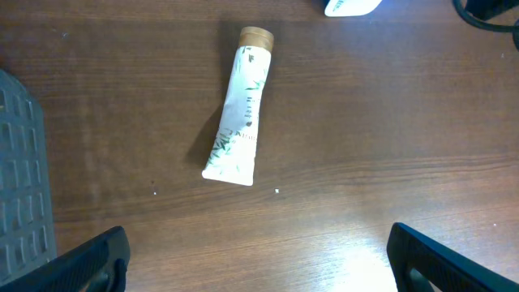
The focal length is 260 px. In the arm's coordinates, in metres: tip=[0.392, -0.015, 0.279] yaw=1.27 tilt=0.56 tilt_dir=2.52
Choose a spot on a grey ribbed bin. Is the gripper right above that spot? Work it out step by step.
Grey ribbed bin: at (27, 242)
Going straight down, the gripper lands at: (219, 184)
Offset right in the image ≈ -0.190 m
Offset up in the image ≈ -0.050 m
Image right, in the arm's axes = (cos(yaw), sin(yaw)) = (cos(1.27), sin(1.27)) = (0.296, 0.955)
Image up, in the arm's axes = (-sin(yaw), cos(yaw)) = (-0.955, 0.296)
Move = offset right * image right + offset up * image up = -0.190 * (0.296, 0.955) + (-0.050) * (-0.955, 0.296) = (-0.008, -0.196) m
Target = tip + move = (0.392, -0.015) + (-0.008, -0.196) = (0.384, -0.211) m
Length of the move = sqrt((-0.008)^2 + (-0.196)^2) = 0.196 m
Lined up (within 0.02 m)? 0.196 >= 0.02, so no
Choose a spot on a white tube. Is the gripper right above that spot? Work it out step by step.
White tube: at (229, 167)
Going straight down, the gripper lands at: (219, 184)
Offset right in the image ≈ 0.011 m
Offset up in the image ≈ 0.024 m
Image right, in the arm's axes = (cos(yaw), sin(yaw)) = (cos(1.27), sin(1.27)) = (0.296, 0.955)
Image up, in the arm's axes = (-sin(yaw), cos(yaw)) = (-0.955, 0.296)
Move = offset right * image right + offset up * image up = 0.011 * (0.296, 0.955) + 0.024 * (-0.955, 0.296) = (-0.020, 0.018) m
Target = tip + move = (0.392, -0.015) + (-0.020, 0.018) = (0.372, 0.003) m
Length of the move = sqrt((-0.020)^2 + 0.018^2) = 0.027 m
Lined up (within 0.02 m)? 0.027 >= 0.02, so no
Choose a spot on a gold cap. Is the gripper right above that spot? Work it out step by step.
Gold cap: at (256, 36)
Going straight down, the gripper lands at: (219, 184)
Offset right in the image ≈ 0.041 m
Offset up in the image ≈ 0.198 m
Image right, in the arm's axes = (cos(yaw), sin(yaw)) = (cos(1.27), sin(1.27)) = (0.296, 0.955)
Image up, in the arm's axes = (-sin(yaw), cos(yaw)) = (-0.955, 0.296)
Move = offset right * image right + offset up * image up = 0.041 * (0.296, 0.955) + 0.198 * (-0.955, 0.296) = (-0.177, 0.098) m
Target = tip + move = (0.392, -0.015) + (-0.177, 0.098) = (0.215, 0.083) m
Length of the move = sqrt((-0.177)^2 + 0.098^2) = 0.202 m
Lined up (within 0.02 m)? 0.202 >= 0.02, so no
